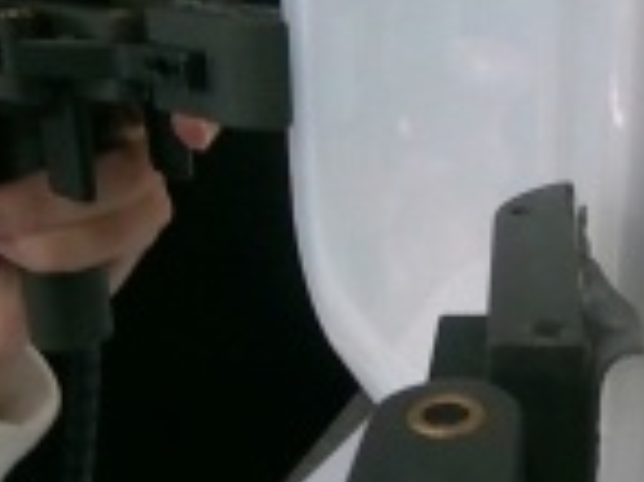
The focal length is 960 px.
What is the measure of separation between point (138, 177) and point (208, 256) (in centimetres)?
95.7

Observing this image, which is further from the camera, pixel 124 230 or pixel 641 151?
pixel 124 230

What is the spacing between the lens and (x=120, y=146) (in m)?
0.293

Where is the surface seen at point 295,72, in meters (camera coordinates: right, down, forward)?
(-0.005, -0.038, 0.220)

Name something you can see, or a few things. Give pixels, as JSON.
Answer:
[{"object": "white container", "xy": [497, 15]}]

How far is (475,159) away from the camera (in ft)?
0.502

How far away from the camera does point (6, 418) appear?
1.156 feet

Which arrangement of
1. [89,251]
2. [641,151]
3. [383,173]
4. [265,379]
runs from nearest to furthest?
[641,151] → [383,173] → [89,251] → [265,379]

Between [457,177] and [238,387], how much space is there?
47.43 inches

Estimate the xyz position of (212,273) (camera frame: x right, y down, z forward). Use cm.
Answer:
(-12.8, 4.0, 126.1)

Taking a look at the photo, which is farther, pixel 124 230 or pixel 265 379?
pixel 265 379

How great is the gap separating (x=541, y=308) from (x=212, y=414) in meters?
1.294

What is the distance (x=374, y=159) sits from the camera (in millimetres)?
188

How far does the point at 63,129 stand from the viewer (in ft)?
0.867

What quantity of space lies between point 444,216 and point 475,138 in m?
0.019

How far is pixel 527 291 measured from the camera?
0.081 m

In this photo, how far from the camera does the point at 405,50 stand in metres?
0.171

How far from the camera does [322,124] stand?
21.0cm
